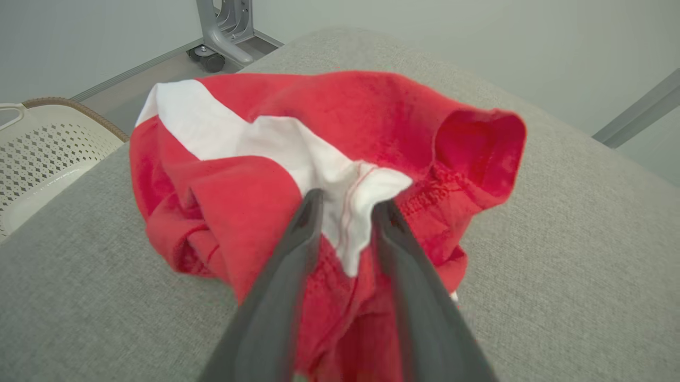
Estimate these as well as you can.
Input: Which sits closer to the camera, the spot at pixel (511, 24) or the spot at pixel (374, 37), in this frame? Use a full sentence.
Output: Comparing the spot at pixel (511, 24) with the spot at pixel (374, 37), the nearer to the camera is the spot at pixel (374, 37).
Input: please estimate depth for the spot at pixel (179, 304)
Measure in cm. Use a full sentence.
Output: The depth of the spot at pixel (179, 304) is 12 centimetres.
Input: Given 26 centimetres, is the spot at pixel (77, 321) nearer the camera than that? Answer yes or no.
Output: Yes.
Input: How far from the spot at pixel (50, 303) is the spot at pixel (77, 321) in cm? Use a full sentence.
Output: A string stretched from the spot at pixel (77, 321) to the spot at pixel (50, 303) would measure 2 centimetres.
Input: How far would I have to move to get from the spot at pixel (374, 37) to the spot at pixel (584, 55) in a straight line in cm? Use a full sentence.
Output: The direct distance between the spot at pixel (374, 37) and the spot at pixel (584, 55) works out to 46 centimetres.
